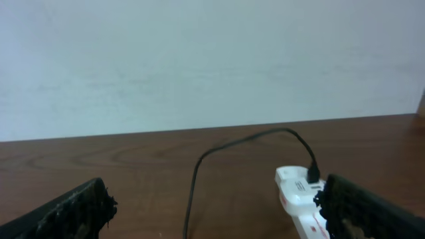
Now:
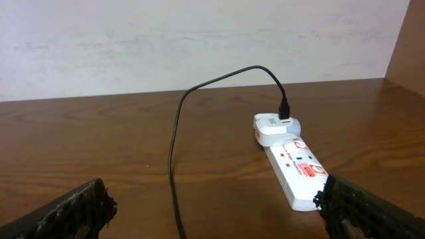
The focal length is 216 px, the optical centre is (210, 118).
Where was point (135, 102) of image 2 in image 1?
[148, 144]
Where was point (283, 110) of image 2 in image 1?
[313, 174]
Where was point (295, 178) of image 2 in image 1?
out of view
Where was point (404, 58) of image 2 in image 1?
out of view
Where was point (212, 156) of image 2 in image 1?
[232, 222]
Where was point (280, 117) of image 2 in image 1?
[309, 181]
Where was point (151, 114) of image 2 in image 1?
[164, 160]
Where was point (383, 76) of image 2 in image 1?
[415, 111]
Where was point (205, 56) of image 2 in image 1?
[221, 94]
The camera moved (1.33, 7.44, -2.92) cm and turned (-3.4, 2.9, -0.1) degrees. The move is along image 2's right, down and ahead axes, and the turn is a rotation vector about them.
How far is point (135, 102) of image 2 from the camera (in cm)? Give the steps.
Match in image 1: (148, 144)
Lens distortion: small
With the camera's turn undone = (148, 144) rotated by (3.4, -2.9, 0.1) degrees = (136, 131)
Disparity in y = 131 - 102 = 29 px
Pixels from centre = 131 - 118 = 13 px
Depth = (focal length × move down - pixels from centre × move ahead) / disparity = (216 × 7.44 - 13 × (-2.92)) / 29 = (1607.04 - (-37.96)) / 29 = 1645 / 29 = 56.7 cm
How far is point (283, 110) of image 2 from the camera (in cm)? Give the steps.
Match in image 1: (313, 174)
Lens distortion: small
With the camera's turn undone = (313, 174) rotated by (3.4, -2.9, 0.1) degrees = (299, 160)
Disparity in y = 160 - 110 = 50 px
Pixels from centre = 160 - 118 = 42 px
Depth = (focal length × move down - pixels from centre × move ahead) / disparity = (216 × 7.44 - 42 × (-2.92)) / 50 = (1607.04 - (-122.64)) / 50 = 1729.68 / 50 = 34.6 cm
